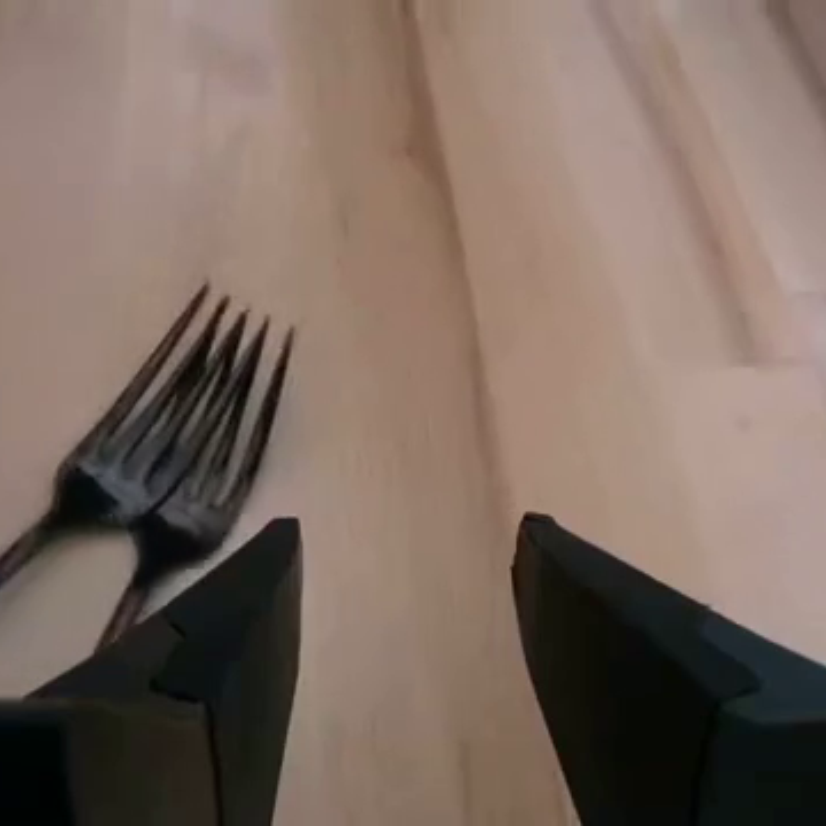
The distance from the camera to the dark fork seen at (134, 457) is six inches.
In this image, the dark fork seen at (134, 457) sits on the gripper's left.
